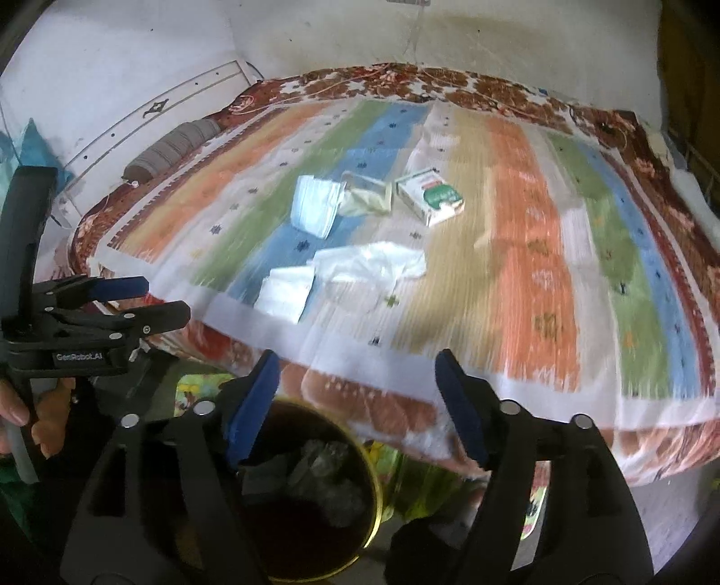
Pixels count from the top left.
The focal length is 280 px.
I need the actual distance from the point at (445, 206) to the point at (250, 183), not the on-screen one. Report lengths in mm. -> ~394 millimeters.
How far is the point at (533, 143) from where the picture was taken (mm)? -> ~552 millimeters.
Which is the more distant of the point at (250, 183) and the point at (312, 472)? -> The point at (250, 183).
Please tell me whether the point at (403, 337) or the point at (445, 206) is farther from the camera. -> The point at (445, 206).
